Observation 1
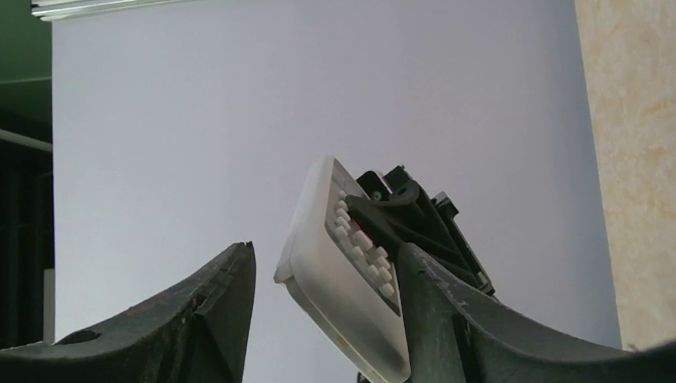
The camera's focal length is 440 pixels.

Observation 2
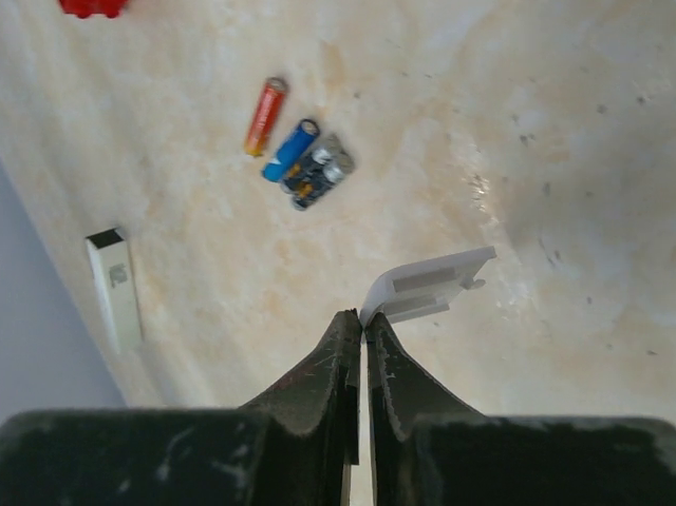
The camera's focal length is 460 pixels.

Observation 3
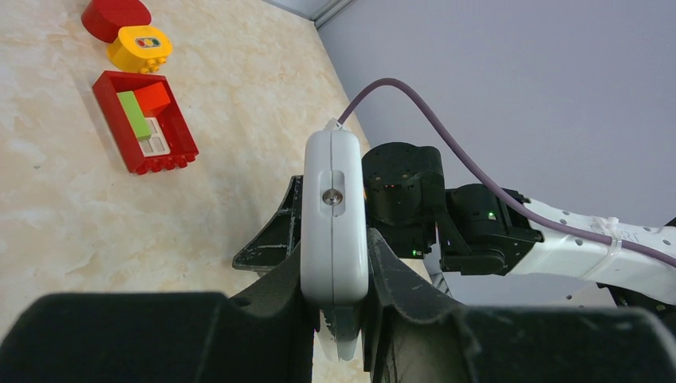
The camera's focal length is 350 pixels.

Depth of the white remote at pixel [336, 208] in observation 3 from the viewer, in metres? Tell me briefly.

Depth: 0.092 m.

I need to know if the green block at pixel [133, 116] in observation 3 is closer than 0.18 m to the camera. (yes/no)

no

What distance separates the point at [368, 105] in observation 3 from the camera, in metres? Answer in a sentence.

The camera is 0.874 m from the point at [368, 105] in observation 3.

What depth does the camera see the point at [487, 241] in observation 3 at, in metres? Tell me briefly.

Roughly 0.302 m.

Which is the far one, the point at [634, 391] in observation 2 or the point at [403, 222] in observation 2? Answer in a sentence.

The point at [403, 222] in observation 2 is the more distant one.

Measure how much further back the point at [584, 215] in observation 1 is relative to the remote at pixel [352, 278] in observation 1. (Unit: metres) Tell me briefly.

About 0.562 m.

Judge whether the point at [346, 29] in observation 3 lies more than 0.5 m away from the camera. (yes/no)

yes

